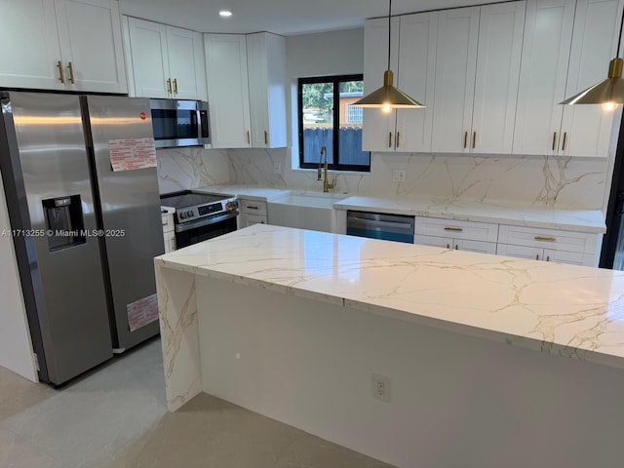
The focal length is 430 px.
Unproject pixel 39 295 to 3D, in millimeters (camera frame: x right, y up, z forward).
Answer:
(-1570, -357, 2504)

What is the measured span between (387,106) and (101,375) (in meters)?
2.39

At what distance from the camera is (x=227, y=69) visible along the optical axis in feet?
13.5

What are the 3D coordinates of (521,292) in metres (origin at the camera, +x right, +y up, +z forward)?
(0.80, -0.22, 1.65)

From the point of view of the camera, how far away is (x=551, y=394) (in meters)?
1.65

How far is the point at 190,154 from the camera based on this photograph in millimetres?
4445

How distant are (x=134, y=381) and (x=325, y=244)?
1526 millimetres

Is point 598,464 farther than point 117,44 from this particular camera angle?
No

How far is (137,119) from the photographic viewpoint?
9.49 feet

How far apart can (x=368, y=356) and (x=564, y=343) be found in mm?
907

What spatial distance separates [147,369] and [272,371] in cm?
104

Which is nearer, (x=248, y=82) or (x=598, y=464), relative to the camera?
(x=598, y=464)

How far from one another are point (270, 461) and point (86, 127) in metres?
2.15

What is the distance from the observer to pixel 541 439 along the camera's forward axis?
5.58 feet

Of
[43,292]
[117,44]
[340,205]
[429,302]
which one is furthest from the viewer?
[340,205]

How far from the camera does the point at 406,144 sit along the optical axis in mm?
3674

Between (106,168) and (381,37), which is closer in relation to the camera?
(106,168)

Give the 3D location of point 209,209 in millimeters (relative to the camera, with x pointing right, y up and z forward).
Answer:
(-896, 216, 3785)

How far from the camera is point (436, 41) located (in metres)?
3.38

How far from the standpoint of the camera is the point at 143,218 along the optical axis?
119 inches

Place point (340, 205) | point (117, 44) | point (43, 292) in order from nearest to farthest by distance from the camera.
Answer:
point (43, 292) → point (117, 44) → point (340, 205)

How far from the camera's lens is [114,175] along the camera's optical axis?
9.16 ft

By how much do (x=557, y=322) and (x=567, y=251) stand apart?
74.1 inches
